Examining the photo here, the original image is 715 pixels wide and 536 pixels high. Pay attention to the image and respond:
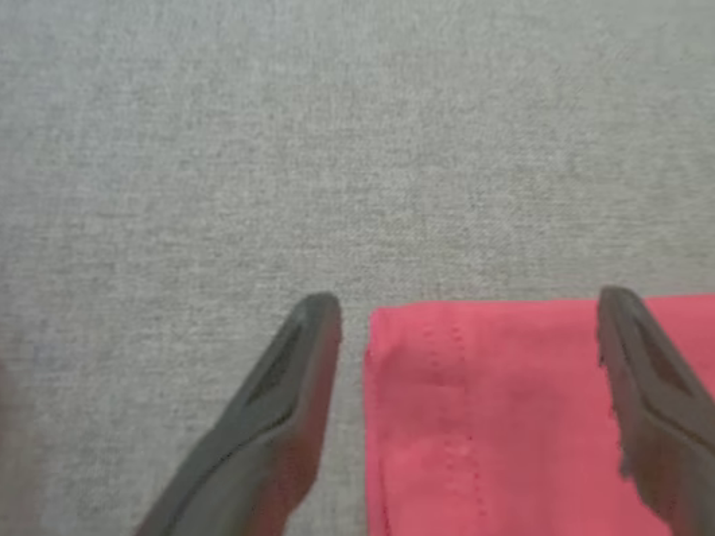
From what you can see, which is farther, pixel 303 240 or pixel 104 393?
pixel 303 240

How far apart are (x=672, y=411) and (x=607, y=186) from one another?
0.101 meters

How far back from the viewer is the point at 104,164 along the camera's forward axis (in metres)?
0.163

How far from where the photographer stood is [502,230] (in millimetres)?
156

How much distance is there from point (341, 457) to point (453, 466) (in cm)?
2.1

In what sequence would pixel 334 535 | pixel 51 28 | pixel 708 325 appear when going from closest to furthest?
pixel 334 535 → pixel 708 325 → pixel 51 28

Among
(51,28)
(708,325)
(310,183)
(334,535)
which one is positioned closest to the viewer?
(334,535)

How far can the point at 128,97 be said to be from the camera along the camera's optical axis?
0.175 metres

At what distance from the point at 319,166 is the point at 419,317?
5.0 cm

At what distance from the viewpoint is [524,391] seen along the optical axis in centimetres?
12.8

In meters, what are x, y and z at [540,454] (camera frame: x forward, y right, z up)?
(0.123, 0.035, -0.036)

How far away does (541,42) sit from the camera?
0.649ft

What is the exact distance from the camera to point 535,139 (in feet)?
0.565

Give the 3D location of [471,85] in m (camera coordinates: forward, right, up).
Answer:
(0.184, 0.033, 0.052)

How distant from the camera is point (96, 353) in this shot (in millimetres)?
136

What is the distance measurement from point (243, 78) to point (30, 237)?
66 mm

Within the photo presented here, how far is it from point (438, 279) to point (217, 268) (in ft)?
0.157

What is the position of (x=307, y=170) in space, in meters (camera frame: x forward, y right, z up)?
(0.164, -0.012, 0.024)

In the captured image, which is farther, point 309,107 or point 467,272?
point 309,107

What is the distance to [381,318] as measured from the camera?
13.7 centimetres

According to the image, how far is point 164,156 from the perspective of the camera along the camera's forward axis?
16.5 cm
